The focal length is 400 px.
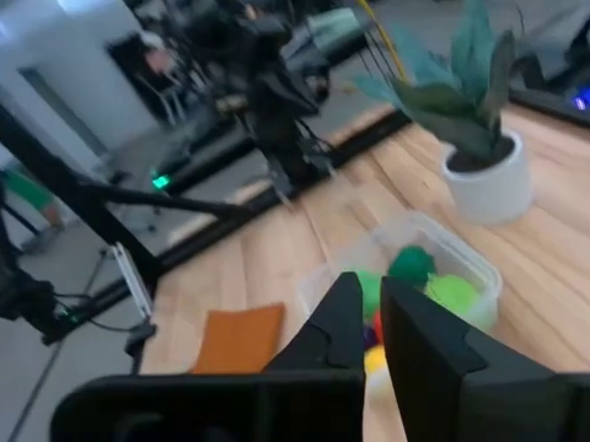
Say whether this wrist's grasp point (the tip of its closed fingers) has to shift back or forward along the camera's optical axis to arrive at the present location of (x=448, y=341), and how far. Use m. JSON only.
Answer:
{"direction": "back", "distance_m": 0.041}

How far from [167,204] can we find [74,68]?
15.187 feet

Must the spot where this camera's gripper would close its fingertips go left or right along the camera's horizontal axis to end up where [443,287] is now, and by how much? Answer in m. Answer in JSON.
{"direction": "right", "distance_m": 0.123}

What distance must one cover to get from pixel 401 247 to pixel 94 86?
508.6 cm

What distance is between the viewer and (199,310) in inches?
26.05

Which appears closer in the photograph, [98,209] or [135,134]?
[98,209]

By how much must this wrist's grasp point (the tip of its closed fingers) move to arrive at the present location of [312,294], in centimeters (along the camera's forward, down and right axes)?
(34.1, 6.2, 0.2)

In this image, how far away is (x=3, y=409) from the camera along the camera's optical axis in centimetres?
237.7

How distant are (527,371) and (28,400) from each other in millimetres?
2879

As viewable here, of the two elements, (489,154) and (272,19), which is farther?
(272,19)

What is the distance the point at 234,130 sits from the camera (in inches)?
45.64

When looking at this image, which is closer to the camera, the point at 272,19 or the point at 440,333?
the point at 440,333

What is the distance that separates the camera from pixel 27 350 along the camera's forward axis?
283.4 centimetres

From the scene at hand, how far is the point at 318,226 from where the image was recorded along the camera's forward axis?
66.6 cm

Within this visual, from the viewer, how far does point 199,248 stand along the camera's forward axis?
82.5 centimetres

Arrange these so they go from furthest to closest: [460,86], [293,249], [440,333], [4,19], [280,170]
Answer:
[4,19], [280,170], [293,249], [460,86], [440,333]

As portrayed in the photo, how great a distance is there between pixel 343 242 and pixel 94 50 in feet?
16.21

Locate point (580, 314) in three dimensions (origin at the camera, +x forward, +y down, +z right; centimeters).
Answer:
(32.6, 8.2, 24.9)

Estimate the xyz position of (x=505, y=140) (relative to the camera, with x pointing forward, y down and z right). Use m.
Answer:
(0.451, -0.095, 0.249)

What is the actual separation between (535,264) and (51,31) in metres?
5.26

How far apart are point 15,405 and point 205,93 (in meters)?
2.63

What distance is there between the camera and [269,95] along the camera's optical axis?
0.50 m

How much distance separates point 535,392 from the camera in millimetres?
39

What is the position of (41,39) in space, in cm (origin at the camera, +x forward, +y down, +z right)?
(436.7, -188.5, -262.3)

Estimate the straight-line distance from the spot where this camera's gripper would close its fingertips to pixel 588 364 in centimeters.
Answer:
29.8

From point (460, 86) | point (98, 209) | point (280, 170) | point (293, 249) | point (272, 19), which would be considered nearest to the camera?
point (460, 86)

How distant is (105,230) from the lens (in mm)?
762
